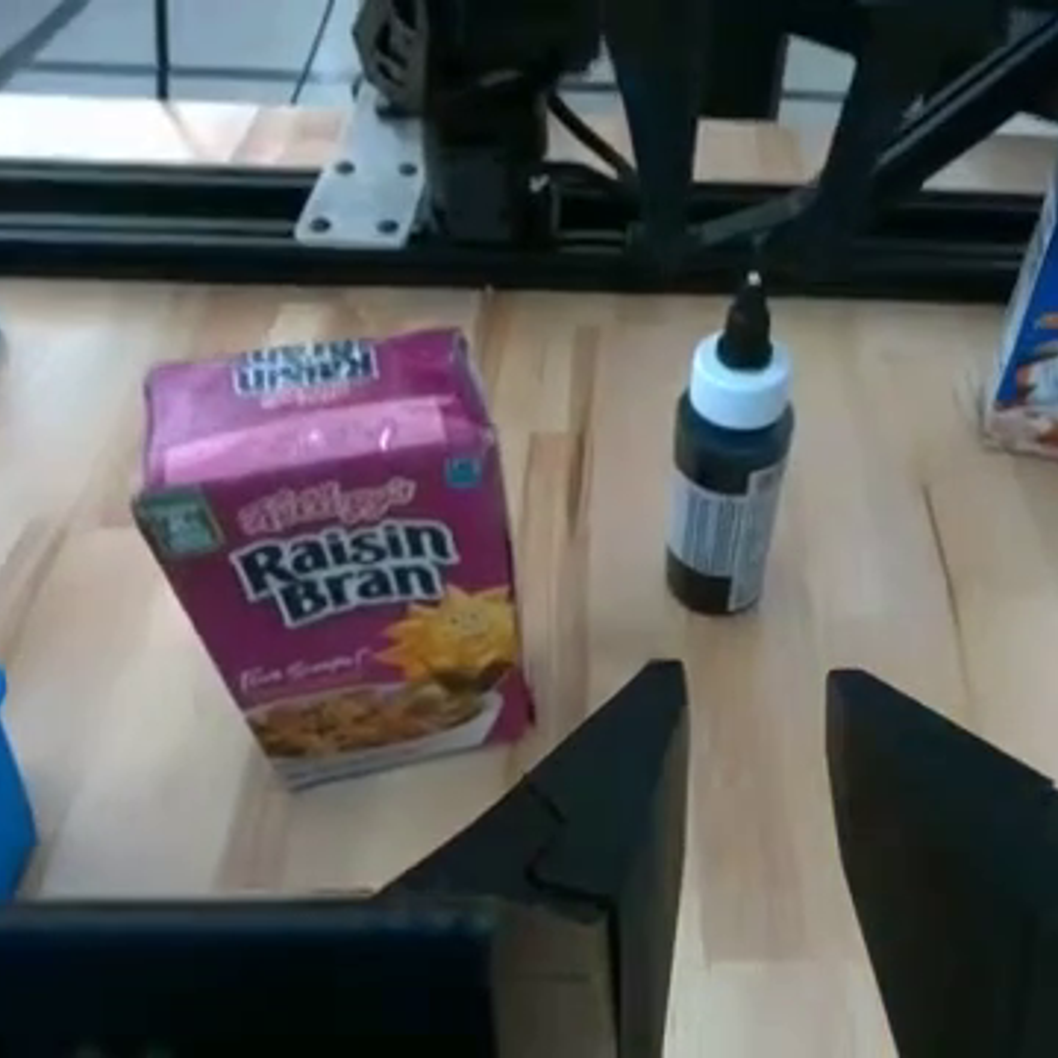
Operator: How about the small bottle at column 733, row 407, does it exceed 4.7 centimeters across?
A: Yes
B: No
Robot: B: No
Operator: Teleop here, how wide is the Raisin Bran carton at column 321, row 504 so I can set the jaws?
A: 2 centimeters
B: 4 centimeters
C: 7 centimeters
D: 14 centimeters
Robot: C: 7 centimeters
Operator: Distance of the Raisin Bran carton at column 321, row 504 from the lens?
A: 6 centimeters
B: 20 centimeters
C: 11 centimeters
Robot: B: 20 centimeters
